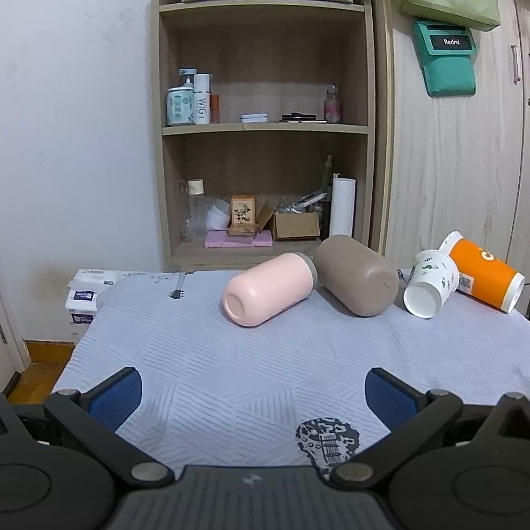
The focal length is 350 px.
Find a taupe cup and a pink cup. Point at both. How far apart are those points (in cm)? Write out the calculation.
Taupe cup: at (355, 281), depth ≈ 38.3 cm
Pink cup: at (268, 288), depth ≈ 38.1 cm
Difference in the image plane ≈ 9.9 cm
Depth difference = 38.3 - 38.1 = 0.2 cm
Distance = √(difference in the image plane² + depth difference²) = √(9.9² + 0.2²) = 9.9 cm
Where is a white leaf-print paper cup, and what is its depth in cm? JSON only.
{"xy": [430, 283], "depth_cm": 38.0}
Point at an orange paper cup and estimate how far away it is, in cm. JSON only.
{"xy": [483, 272], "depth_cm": 41.5}
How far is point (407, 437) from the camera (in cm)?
6.9
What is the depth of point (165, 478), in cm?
5.9
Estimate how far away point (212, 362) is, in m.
0.33
